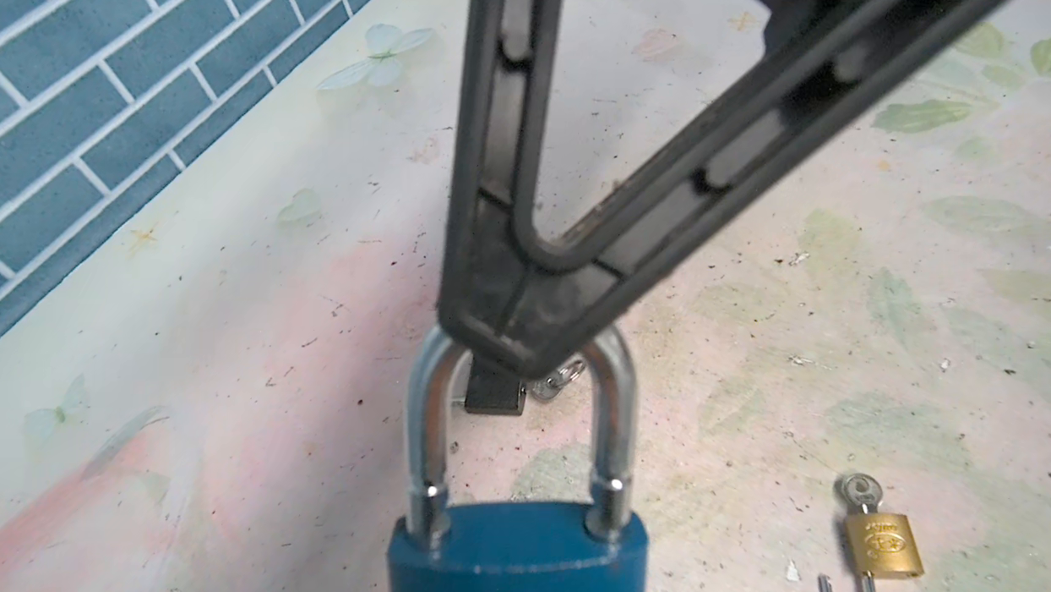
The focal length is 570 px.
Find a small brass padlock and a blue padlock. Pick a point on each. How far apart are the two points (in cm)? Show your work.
Small brass padlock: at (878, 531), depth ≈ 21.3 cm
Blue padlock: at (517, 580), depth ≈ 7.3 cm
Offset across the image ≈ 14.3 cm
Depth offset = 21.3 - 7.3 = 14.0 cm
Straight-line distance = sqrt(offset across the image^2 + depth offset^2) = sqrt(14.3^2 + 14.0^2) = 20.0 cm
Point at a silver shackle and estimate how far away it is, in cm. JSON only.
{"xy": [432, 524], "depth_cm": 7.6}
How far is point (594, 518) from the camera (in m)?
0.079
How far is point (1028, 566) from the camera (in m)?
0.203
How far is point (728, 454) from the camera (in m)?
0.250
